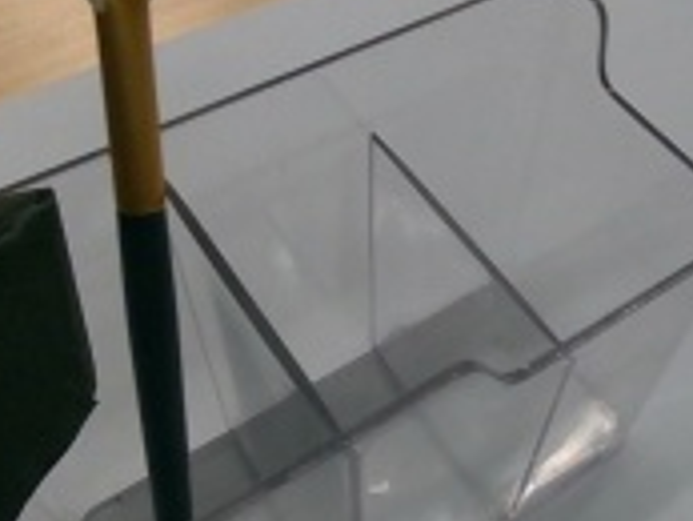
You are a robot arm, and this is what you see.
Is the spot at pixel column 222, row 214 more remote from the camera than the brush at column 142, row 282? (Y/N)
Y
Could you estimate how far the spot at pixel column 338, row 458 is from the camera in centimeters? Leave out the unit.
10.8
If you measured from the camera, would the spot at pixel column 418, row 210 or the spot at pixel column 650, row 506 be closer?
spot at pixel column 418, row 210
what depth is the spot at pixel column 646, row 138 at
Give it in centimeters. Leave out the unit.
15.9
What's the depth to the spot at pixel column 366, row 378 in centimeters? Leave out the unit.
22.2
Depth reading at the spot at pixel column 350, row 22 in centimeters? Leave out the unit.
31.6
